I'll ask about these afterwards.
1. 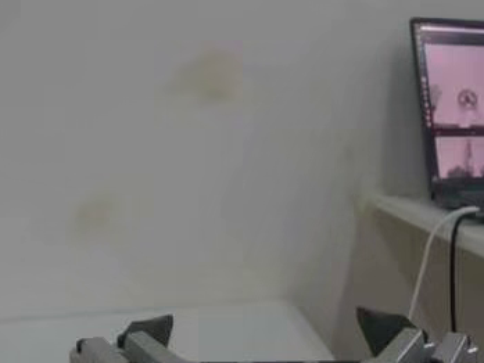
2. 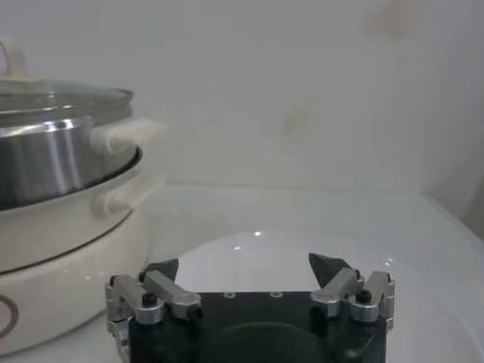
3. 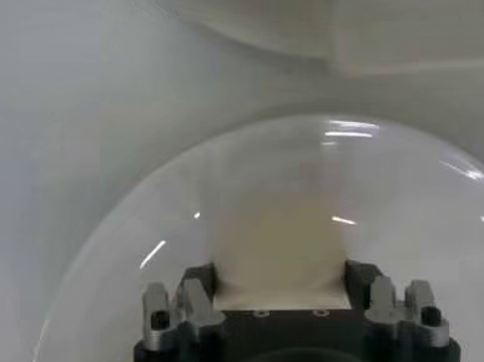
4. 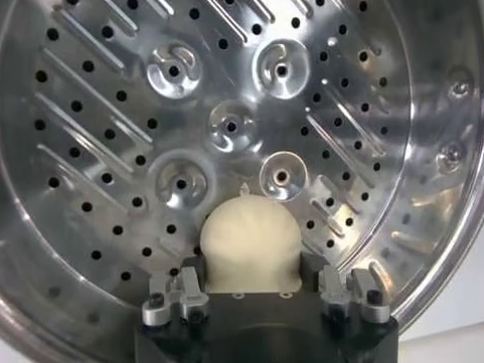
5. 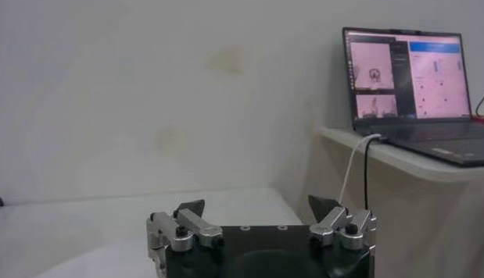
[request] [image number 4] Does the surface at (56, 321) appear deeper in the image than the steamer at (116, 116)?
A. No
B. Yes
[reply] A
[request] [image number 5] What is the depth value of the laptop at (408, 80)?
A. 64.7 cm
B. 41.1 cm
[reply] A
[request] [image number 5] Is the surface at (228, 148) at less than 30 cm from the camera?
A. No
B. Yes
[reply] A
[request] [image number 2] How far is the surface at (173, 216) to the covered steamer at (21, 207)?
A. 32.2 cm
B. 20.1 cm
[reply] A
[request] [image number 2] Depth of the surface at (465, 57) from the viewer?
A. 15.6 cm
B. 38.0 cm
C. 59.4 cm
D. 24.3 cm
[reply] C
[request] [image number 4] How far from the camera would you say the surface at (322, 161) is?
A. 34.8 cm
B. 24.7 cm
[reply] B
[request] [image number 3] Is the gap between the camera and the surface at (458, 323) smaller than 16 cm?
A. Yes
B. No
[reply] B
